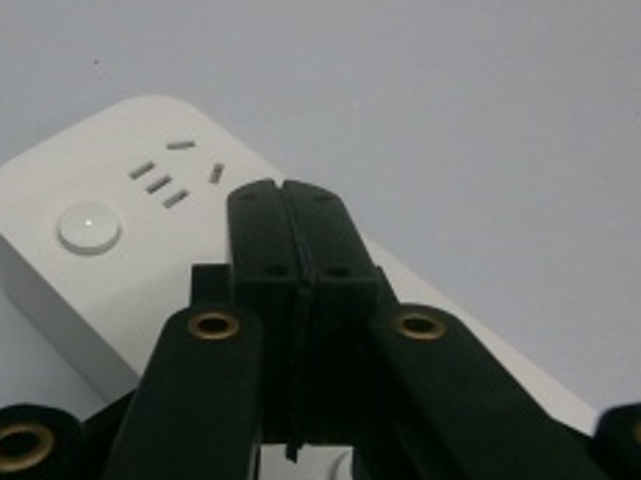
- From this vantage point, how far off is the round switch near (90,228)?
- 13.5 cm
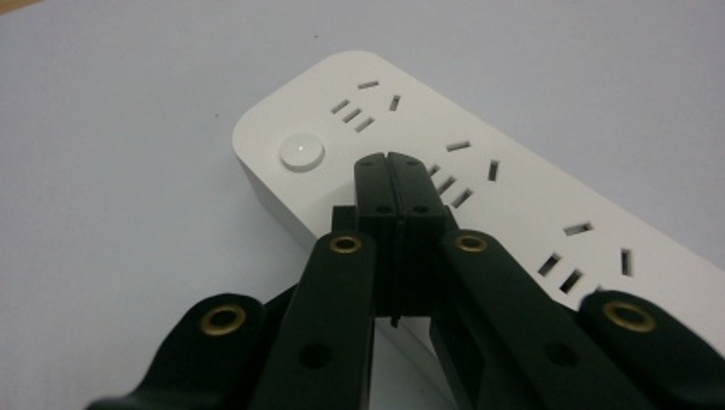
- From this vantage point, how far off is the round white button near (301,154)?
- 11.9 cm
